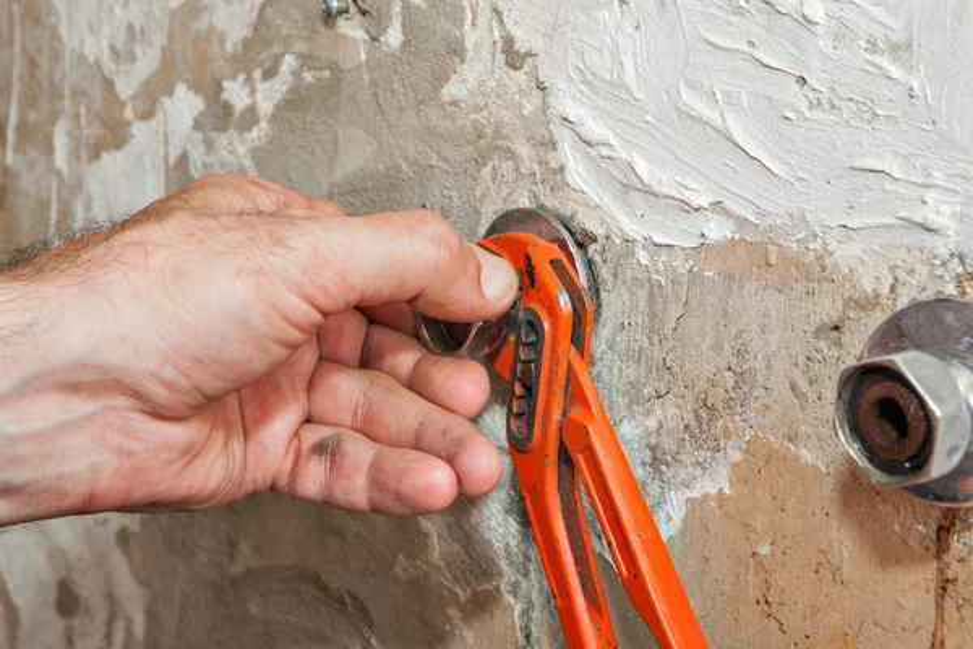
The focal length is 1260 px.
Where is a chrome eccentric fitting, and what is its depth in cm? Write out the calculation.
Pixel: (505, 325)
Endpoints: (443, 354), (561, 224)
Apparent size = √((561 - 443)² + (354 - 224)²) = 176 px
Actual size ≈ 5.0 cm
Distance from the camera = focal length · actual size / apparent size = 1260 · 5.0 / 176 = 35.8 cm
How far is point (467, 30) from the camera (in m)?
0.365
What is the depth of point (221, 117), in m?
0.459
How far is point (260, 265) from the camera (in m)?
0.324
